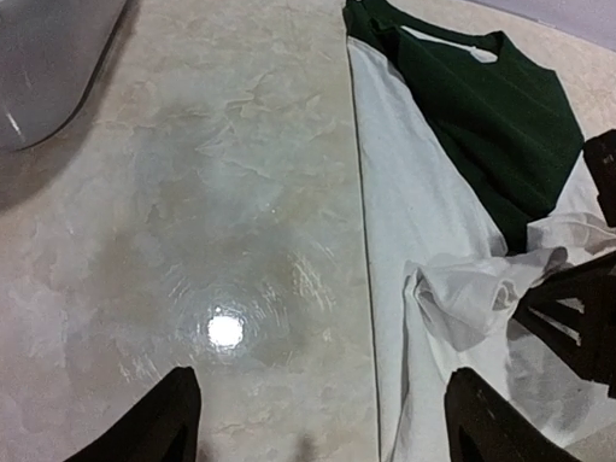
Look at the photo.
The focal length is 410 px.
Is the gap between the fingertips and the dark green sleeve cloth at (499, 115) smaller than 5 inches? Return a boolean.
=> False
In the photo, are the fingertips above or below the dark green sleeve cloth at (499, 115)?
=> Below
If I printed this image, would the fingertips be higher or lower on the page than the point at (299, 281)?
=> Lower
